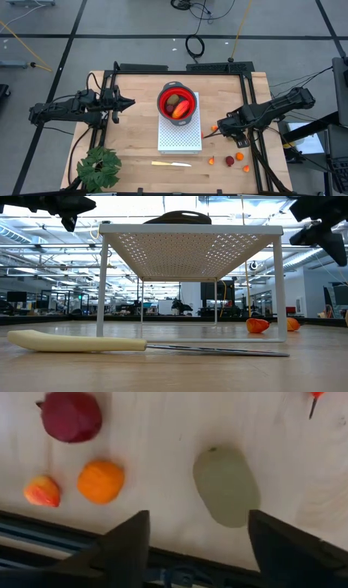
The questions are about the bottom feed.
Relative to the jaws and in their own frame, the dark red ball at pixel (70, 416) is 94 mm to the left, 34 mm up and 101 mm forward.
